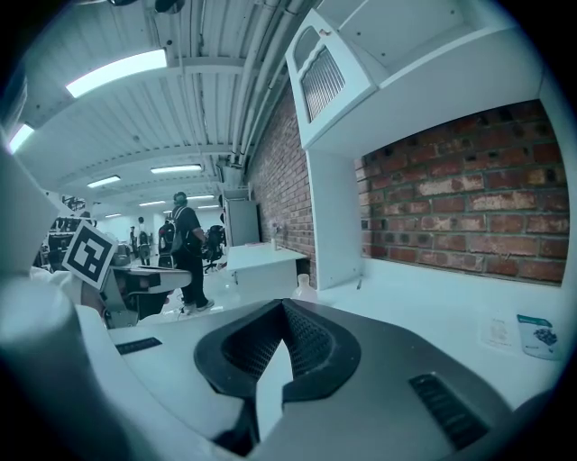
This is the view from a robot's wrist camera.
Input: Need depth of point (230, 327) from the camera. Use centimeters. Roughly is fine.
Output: 6 cm
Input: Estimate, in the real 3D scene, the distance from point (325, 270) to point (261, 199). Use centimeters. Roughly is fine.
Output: 210 cm
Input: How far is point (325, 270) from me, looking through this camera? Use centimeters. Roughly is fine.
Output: 46 cm
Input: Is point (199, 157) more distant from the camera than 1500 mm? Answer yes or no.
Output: yes
